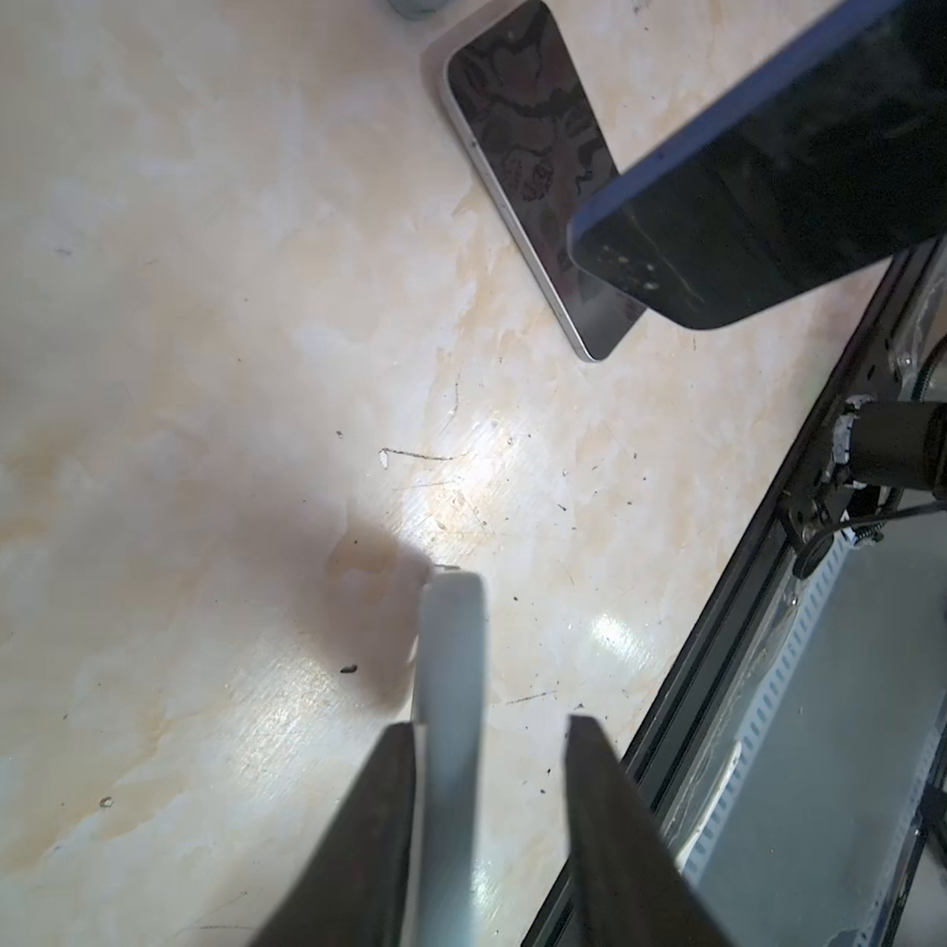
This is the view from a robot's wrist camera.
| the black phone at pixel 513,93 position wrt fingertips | 1.3 cm to the right, 11.5 cm up, 21.6 cm forward. |
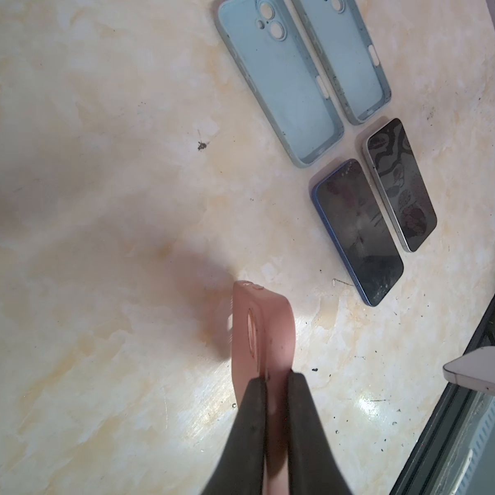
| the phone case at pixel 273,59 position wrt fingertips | 0.1 cm to the right, 11.1 cm up, 24.8 cm forward. |
